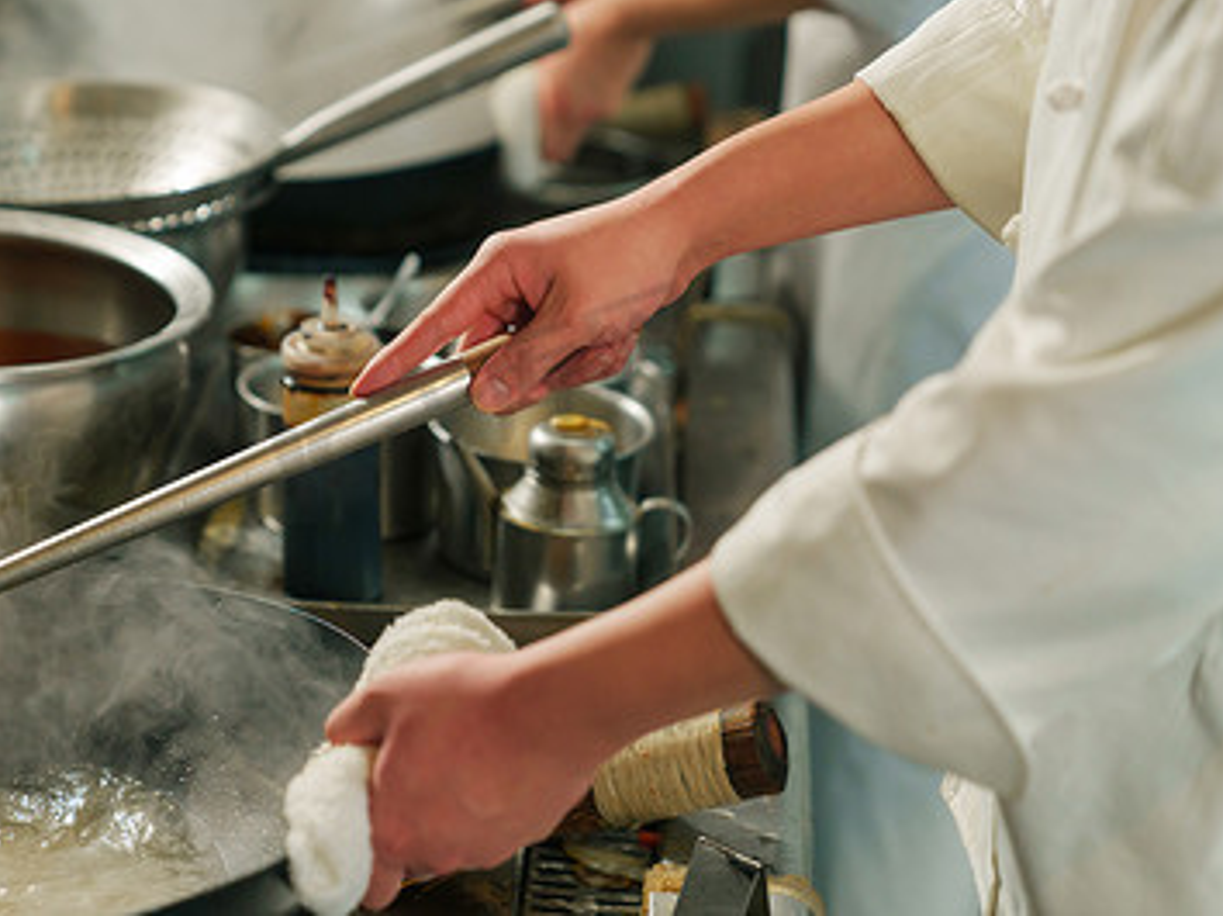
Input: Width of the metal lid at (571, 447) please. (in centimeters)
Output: 4.6 cm
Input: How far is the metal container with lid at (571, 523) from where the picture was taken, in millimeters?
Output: 1403 mm
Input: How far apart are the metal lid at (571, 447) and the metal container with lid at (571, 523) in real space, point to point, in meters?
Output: 0.043 m
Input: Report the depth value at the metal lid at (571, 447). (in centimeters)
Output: 139.5 cm
